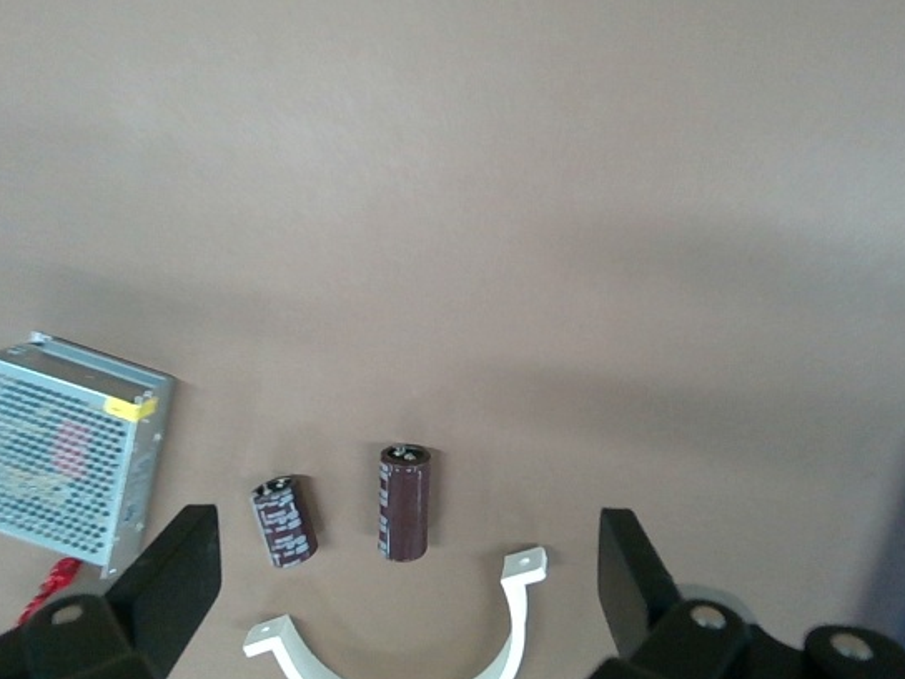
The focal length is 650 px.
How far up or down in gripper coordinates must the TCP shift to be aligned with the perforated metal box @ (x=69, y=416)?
down 2.5 centimeters

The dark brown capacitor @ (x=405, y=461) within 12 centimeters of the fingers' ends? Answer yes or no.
no

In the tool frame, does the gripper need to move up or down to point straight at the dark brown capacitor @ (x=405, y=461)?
down

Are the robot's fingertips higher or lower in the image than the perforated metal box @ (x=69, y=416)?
lower

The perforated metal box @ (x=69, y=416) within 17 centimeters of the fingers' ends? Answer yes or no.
no

